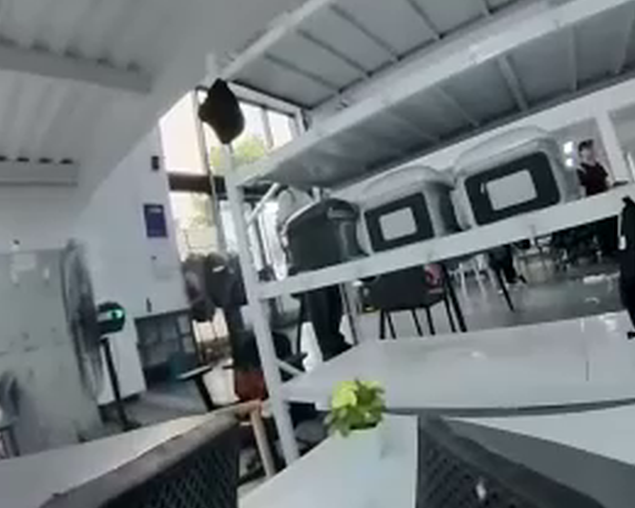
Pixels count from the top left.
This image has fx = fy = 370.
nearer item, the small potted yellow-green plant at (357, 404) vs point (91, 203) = The small potted yellow-green plant at (357, 404).
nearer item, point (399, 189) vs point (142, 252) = Point (399, 189).
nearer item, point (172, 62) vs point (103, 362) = Point (103, 362).
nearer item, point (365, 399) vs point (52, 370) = Point (365, 399).
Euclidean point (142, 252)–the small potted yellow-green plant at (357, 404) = 4.28 meters.
